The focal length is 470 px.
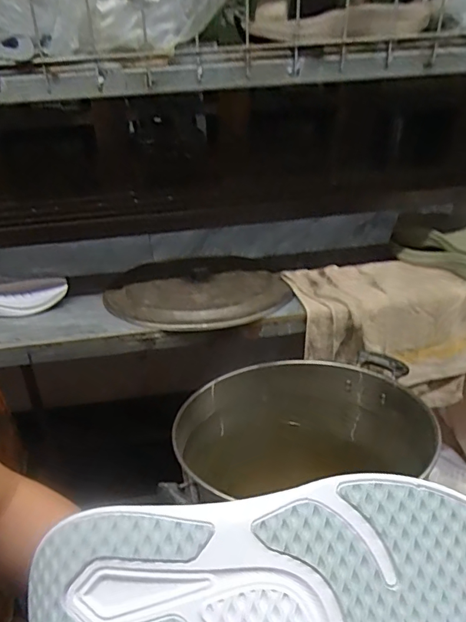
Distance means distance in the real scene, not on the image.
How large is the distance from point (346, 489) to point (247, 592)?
7.4 cm

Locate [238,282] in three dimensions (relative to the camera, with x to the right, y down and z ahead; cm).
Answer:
(0.7, -3.4, 100.7)

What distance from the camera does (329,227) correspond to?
1494 millimetres

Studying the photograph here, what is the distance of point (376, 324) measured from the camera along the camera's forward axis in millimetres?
930

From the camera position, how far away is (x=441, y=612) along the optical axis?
216 mm

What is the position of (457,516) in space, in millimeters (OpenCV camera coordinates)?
(117, 111, 237)

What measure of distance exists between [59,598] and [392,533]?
174 millimetres

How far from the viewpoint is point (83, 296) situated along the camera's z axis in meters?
1.01

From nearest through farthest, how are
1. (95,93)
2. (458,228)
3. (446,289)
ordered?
(95,93), (446,289), (458,228)

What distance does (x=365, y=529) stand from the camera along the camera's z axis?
0.753ft

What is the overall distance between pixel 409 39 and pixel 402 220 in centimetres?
48.2

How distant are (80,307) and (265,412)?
43.4 cm

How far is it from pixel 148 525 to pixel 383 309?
0.78 m

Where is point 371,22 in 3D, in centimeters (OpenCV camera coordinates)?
(18.0, -36.2, 74.9)

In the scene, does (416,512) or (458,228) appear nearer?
(416,512)

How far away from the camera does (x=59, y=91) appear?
71.2cm

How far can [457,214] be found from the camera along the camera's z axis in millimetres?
1187

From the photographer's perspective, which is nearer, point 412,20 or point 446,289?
point 412,20

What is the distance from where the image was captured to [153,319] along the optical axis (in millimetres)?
884

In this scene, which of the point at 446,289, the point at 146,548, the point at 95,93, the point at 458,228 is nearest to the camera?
the point at 146,548

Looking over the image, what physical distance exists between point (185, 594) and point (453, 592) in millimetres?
136

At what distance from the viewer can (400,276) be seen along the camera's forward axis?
1.07 metres
